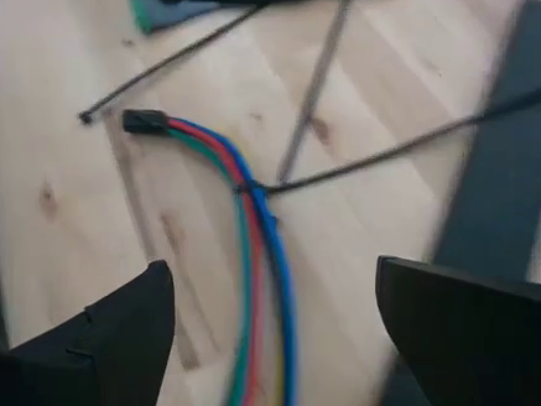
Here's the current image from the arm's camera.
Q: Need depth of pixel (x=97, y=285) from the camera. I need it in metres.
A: Roughly 0.230 m from the viewpoint.
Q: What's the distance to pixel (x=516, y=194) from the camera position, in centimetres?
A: Roughly 24.4 cm from the viewpoint.
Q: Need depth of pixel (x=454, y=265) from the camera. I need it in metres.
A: Its depth is about 0.226 m.
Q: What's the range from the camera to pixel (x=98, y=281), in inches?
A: It's about 9.1 in away.
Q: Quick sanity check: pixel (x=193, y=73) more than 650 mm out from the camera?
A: No.
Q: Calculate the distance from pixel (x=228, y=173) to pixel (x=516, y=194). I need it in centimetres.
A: That's roughly 17.2 cm.
